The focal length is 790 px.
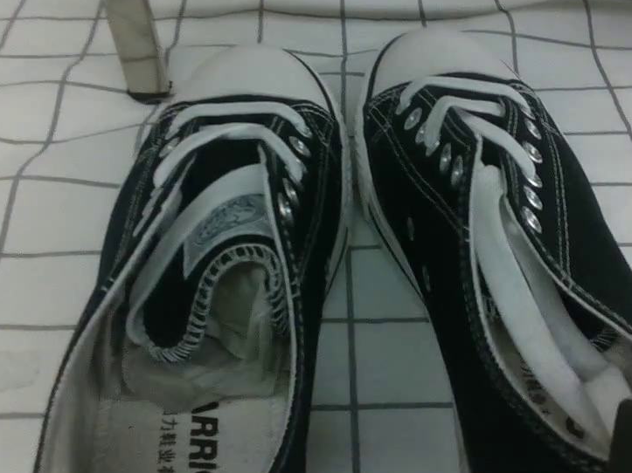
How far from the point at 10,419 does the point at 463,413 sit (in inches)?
6.21

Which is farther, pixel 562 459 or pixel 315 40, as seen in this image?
pixel 315 40

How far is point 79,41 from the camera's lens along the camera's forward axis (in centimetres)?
46.5

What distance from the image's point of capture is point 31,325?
310 millimetres

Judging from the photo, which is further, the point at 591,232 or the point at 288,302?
the point at 591,232

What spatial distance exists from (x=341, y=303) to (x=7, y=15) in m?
0.302

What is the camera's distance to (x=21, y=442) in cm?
27.3

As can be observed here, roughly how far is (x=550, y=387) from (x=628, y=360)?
2.4cm

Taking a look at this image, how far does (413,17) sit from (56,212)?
0.241 m

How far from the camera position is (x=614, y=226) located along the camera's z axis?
1.126 feet

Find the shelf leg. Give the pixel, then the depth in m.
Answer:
(128,18), 0.390 m

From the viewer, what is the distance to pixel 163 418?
24.9 centimetres

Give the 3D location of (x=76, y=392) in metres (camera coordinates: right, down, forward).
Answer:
(-0.064, 0.042, 0.214)

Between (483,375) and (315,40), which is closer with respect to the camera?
(483,375)

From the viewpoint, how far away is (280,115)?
30.0 cm

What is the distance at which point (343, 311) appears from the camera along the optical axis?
31.1 cm

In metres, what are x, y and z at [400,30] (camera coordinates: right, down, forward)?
(0.050, -0.120, 0.464)

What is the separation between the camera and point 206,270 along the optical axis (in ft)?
0.697
